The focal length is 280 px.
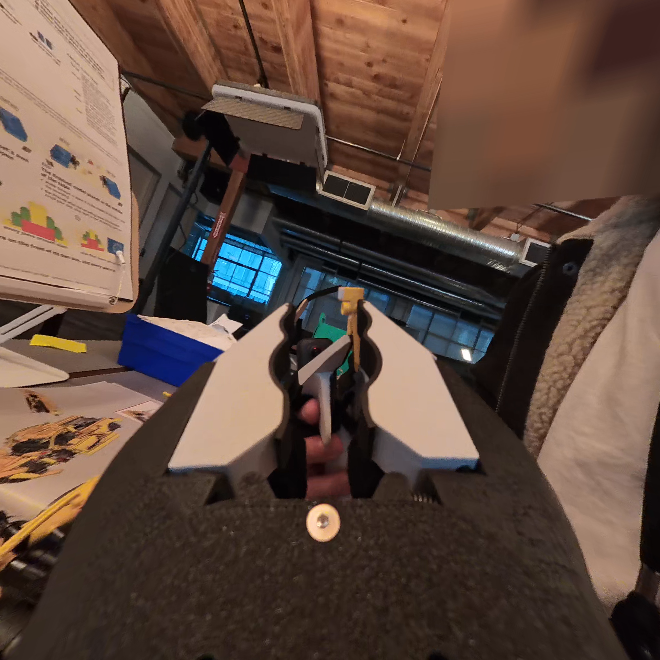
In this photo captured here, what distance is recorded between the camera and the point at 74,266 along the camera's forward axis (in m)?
0.38

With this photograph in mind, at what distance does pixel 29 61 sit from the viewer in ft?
1.12

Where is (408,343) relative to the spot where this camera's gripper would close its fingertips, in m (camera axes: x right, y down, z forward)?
(0.029, 0.019, -0.050)

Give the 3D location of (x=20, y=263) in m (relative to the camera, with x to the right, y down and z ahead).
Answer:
(-0.349, -0.075, 0.312)

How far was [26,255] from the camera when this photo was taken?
319mm

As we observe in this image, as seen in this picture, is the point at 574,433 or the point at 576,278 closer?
the point at 574,433

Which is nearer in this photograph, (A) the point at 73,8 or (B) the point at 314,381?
(B) the point at 314,381

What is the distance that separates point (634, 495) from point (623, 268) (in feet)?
0.52

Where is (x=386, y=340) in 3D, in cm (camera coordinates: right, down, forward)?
(2.1, 0.4, 10.4)

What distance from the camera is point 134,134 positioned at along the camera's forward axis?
3.81 meters

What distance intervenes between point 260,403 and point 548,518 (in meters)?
0.07

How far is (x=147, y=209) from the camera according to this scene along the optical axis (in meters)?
4.56

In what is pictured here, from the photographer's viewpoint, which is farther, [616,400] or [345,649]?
[616,400]

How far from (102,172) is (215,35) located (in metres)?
3.89

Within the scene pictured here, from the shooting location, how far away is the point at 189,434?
6.9cm

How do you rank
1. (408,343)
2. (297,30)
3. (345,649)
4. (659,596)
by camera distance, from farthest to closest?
(297,30) > (659,596) > (408,343) > (345,649)

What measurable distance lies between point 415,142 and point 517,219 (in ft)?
7.19

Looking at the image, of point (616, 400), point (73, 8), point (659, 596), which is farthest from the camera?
point (73, 8)

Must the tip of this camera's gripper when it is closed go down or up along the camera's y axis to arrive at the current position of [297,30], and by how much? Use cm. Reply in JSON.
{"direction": "up", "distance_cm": 245.6}

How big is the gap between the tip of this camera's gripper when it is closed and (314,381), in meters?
0.07

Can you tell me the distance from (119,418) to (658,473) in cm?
50.6

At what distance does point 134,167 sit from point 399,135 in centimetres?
377.9

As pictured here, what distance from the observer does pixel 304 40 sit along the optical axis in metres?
2.44

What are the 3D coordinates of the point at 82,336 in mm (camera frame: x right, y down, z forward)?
(-2357, 57, 2638)

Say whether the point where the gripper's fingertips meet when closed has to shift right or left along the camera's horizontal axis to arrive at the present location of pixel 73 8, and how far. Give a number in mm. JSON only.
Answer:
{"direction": "left", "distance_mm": 383}

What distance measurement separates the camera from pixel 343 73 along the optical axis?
111.21 inches

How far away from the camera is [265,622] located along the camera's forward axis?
3.9 centimetres
